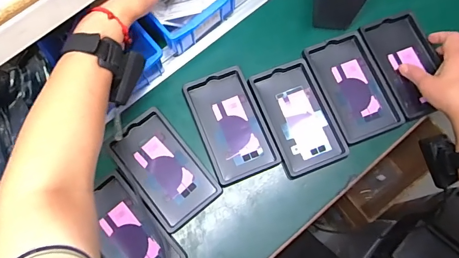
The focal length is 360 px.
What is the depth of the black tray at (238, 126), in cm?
53.2
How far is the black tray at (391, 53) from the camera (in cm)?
55.0
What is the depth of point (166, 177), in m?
0.510
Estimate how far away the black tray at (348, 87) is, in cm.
54.8
